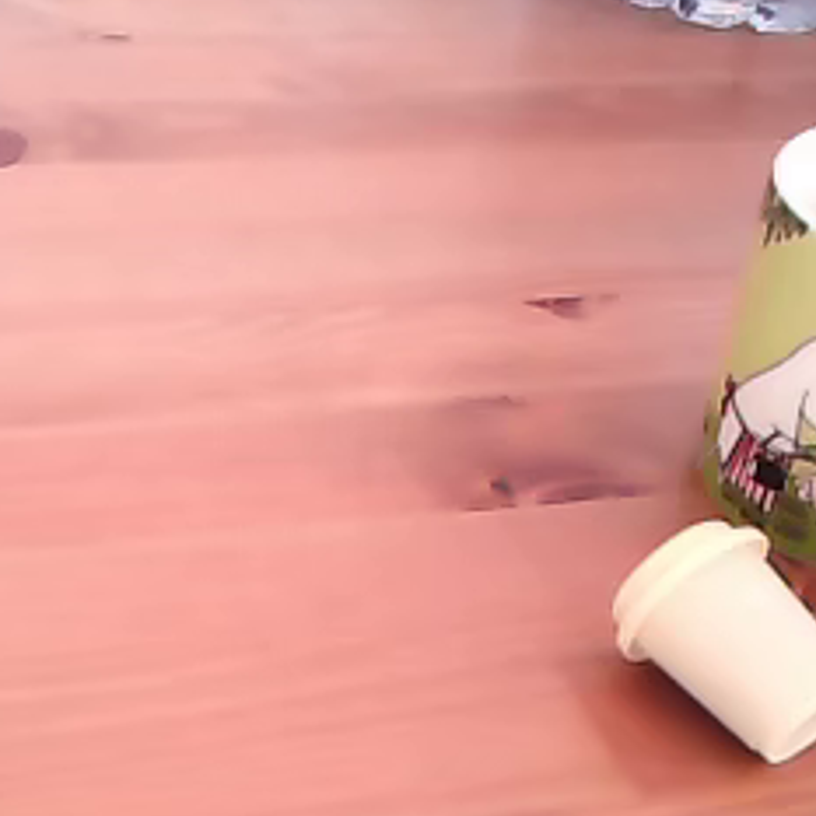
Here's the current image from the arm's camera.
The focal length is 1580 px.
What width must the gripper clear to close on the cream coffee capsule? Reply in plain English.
roughly 1.2in
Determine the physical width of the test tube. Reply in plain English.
There isn't a test tube in this view.
